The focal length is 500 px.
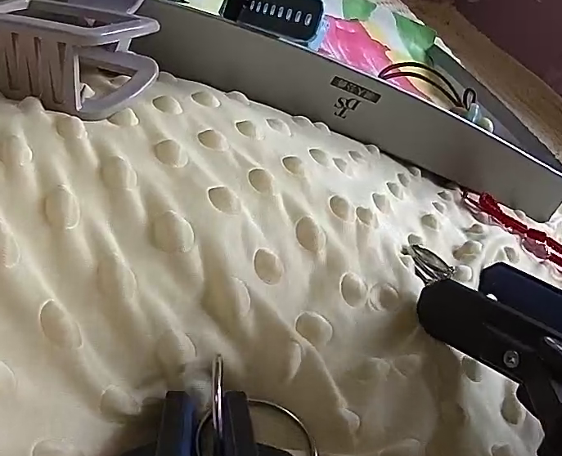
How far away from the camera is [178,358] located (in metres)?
0.107

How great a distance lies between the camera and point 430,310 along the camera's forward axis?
148 millimetres

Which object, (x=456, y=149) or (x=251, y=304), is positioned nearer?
(x=251, y=304)

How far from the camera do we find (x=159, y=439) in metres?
0.086

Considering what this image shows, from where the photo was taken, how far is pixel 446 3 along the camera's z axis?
1.426m

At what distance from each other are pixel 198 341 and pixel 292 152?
94mm

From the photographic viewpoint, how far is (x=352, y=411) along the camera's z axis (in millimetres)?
116

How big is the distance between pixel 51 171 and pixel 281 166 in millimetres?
79

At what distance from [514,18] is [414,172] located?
1.458 meters

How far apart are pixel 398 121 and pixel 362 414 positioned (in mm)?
150

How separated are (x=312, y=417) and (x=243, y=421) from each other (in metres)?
0.022

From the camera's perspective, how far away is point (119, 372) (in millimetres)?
98

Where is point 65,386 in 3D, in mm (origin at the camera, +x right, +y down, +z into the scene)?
(-42, 31, 90)

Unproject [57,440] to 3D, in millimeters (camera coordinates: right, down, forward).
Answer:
(-41, 40, 82)

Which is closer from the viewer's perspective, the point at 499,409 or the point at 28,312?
the point at 28,312

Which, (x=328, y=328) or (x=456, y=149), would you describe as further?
(x=456, y=149)

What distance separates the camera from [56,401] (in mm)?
87

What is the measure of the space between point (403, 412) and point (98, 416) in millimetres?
77

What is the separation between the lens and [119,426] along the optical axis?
0.297ft

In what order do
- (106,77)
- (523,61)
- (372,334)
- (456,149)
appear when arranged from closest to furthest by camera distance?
(372,334) < (106,77) < (456,149) < (523,61)

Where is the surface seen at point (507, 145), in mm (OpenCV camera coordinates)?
(117, -44, 239)

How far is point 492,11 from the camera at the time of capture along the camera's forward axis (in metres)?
1.466

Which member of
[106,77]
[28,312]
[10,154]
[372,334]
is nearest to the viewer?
[28,312]
